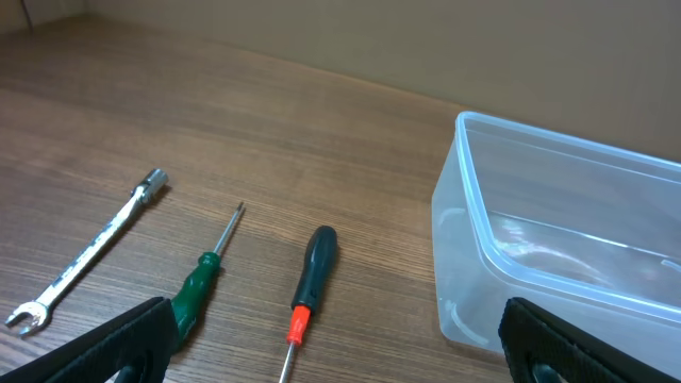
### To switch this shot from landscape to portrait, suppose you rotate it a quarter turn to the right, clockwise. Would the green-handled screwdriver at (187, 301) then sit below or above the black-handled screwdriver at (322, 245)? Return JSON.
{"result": "above"}

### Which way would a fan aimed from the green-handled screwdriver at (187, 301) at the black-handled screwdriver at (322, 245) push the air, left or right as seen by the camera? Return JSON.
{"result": "right"}

